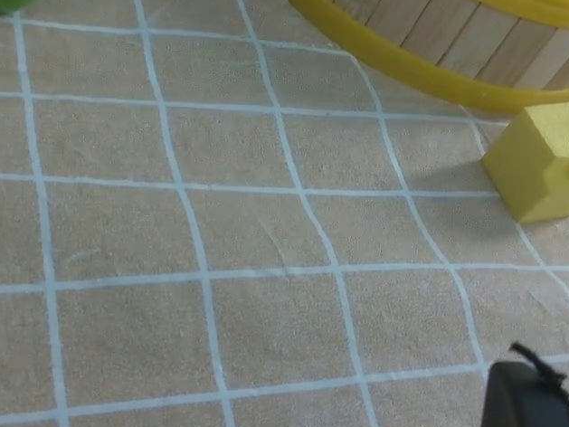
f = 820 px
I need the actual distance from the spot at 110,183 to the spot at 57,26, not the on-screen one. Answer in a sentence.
The real-world distance between the spot at 110,183 and the spot at 57,26 is approximately 7.6 cm.
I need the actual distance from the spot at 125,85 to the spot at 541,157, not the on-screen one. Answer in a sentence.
The real-world distance between the spot at 125,85 and the spot at 541,157 is approximately 16.7 cm.
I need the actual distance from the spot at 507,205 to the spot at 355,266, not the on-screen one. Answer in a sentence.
The real-world distance between the spot at 507,205 and the spot at 355,266 is approximately 8.9 cm.
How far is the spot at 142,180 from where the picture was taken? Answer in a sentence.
Relative to the camera, the spot at 142,180 sits at a depth of 28.7 cm.
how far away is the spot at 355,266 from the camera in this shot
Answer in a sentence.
The estimated depth of the spot at 355,266 from the camera is 29.8 cm.
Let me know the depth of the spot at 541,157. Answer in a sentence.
Measured from the camera, the spot at 541,157 is 33.1 cm away.
